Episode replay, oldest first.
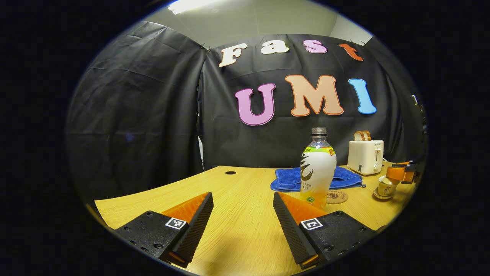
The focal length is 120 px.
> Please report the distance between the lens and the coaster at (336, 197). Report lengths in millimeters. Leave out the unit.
230
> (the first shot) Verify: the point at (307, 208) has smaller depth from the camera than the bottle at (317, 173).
yes
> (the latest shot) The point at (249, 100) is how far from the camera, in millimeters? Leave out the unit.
876
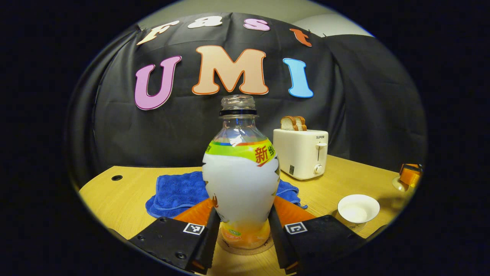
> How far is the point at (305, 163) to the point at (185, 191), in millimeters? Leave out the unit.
353
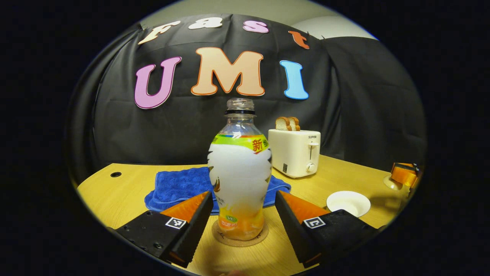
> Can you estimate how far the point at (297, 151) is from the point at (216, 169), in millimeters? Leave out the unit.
341
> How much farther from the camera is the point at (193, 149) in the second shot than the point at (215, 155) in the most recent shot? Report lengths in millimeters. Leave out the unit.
482
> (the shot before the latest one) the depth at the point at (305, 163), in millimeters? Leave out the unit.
351
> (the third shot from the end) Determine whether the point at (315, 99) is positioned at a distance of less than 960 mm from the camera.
yes
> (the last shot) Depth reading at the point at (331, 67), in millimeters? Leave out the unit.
780
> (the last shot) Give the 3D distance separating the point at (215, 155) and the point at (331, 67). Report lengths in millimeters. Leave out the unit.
1377
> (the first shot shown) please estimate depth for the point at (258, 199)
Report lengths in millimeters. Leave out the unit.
309
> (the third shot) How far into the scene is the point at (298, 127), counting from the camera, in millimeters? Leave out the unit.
430
